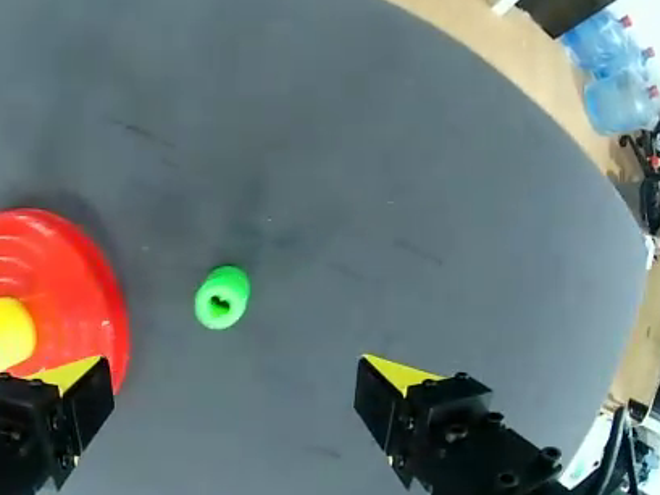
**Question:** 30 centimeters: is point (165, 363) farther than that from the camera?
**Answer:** no

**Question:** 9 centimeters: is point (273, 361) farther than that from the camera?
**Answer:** yes

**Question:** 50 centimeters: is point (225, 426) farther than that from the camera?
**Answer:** no

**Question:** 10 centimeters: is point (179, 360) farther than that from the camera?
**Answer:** yes

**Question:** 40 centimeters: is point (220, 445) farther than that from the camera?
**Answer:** no

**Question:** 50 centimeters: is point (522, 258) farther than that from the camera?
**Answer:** no

